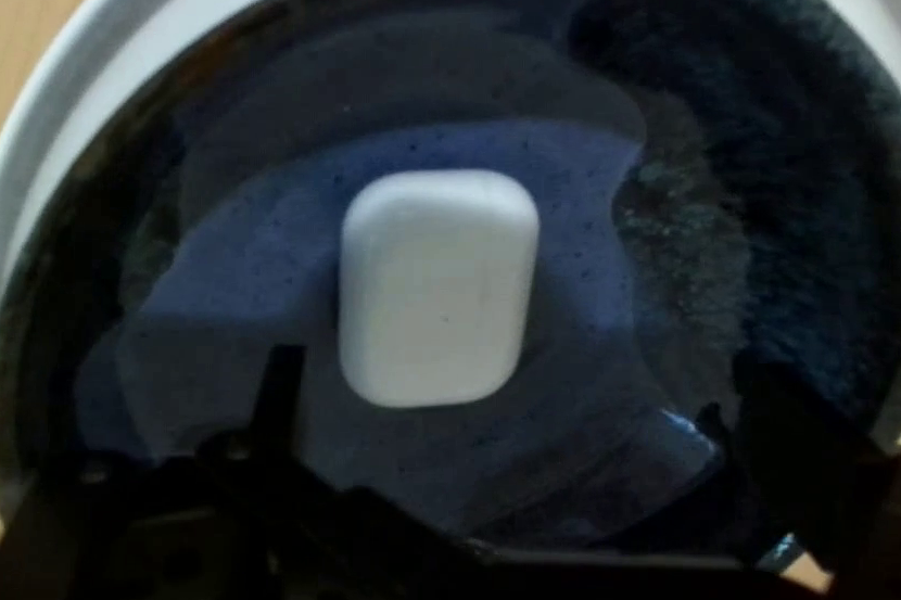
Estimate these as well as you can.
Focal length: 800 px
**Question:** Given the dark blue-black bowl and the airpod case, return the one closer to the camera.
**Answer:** the dark blue-black bowl

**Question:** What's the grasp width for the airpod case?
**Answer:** 4 centimetres

